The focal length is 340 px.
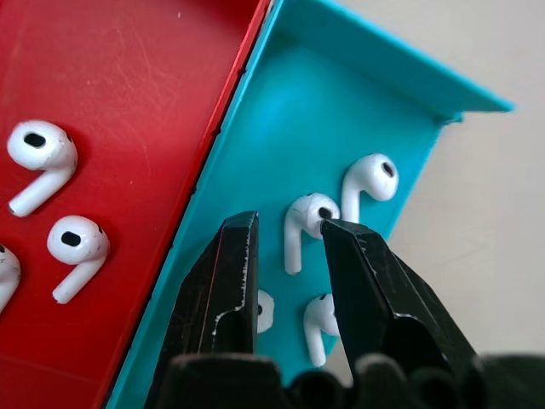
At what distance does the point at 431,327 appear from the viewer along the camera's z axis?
0.061 meters

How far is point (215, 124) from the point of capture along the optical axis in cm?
10.8

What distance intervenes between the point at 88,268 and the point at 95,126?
0.048 meters

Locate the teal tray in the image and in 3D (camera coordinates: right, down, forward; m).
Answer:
(341, 110), at (0.026, -0.034, 0.122)

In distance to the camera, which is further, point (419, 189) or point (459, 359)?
point (419, 189)

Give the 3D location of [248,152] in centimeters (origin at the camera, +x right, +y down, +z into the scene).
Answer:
(-0.8, -1.8, 12.0)

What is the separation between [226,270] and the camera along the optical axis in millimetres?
70

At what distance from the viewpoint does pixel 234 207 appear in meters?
0.123

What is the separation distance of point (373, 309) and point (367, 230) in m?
0.023

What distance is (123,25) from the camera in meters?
0.108

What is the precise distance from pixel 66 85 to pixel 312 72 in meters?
0.083

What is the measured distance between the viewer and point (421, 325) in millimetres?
61

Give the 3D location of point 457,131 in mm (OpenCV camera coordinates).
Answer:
(71, -27, 126)

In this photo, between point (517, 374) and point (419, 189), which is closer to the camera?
point (517, 374)

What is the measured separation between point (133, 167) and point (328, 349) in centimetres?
10.0

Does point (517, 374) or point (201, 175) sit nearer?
point (517, 374)

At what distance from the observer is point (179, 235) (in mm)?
102

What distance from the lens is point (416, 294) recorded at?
6.7cm
